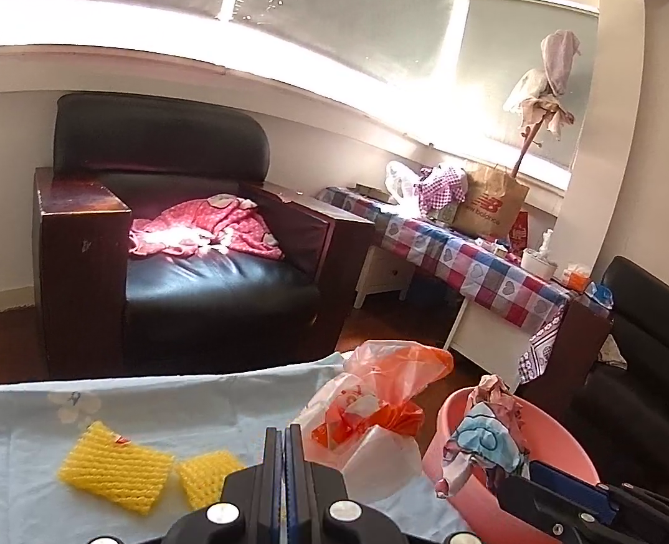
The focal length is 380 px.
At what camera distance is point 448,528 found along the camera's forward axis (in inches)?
10.25

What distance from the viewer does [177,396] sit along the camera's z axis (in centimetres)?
31.6

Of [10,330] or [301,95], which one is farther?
[301,95]

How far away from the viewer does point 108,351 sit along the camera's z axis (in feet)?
2.388

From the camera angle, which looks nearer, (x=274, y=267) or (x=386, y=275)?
(x=274, y=267)

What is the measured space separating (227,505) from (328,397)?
8.0 centimetres

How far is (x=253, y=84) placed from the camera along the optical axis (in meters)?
1.433

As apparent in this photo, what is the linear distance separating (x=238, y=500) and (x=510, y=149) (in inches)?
94.13

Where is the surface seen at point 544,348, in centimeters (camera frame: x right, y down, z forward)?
(79.1, 24.6, 126.0)

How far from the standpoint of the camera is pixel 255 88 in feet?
4.766

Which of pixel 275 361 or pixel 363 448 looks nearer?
pixel 363 448

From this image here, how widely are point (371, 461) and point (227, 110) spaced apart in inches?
59.04

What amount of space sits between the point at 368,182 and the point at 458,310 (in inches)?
35.92

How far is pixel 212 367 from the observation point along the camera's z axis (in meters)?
0.939

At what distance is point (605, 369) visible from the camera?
117.0cm

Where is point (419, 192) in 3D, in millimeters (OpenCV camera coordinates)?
(430, -406, 1885)

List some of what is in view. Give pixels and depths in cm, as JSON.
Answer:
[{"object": "orange-white plastic bag", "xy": [367, 417], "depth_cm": 14.0}]

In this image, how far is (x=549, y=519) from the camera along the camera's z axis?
0.400 ft
